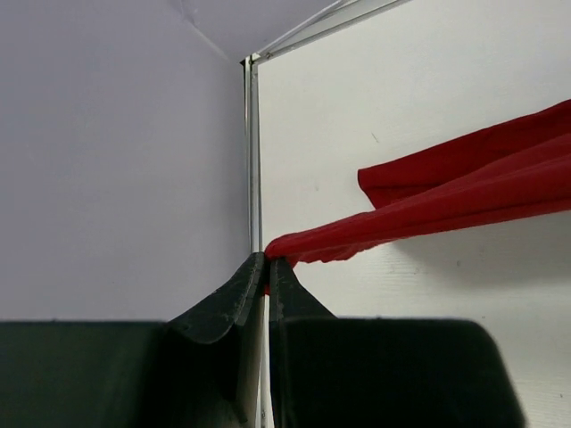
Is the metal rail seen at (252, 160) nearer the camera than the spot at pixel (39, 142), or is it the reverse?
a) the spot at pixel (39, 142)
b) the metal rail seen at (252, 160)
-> a)
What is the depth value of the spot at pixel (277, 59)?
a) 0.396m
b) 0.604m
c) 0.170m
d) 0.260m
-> b)
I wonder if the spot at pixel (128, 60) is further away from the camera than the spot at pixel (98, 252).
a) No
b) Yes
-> b)
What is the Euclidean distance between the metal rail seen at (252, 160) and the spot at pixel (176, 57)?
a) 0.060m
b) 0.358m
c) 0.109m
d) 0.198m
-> d)
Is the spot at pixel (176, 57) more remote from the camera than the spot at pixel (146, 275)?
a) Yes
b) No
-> a)
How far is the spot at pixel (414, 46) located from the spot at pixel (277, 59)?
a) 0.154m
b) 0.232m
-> b)
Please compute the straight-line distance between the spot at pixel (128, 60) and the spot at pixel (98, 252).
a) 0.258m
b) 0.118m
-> a)
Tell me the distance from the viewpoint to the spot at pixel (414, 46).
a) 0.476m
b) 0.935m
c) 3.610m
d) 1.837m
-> a)
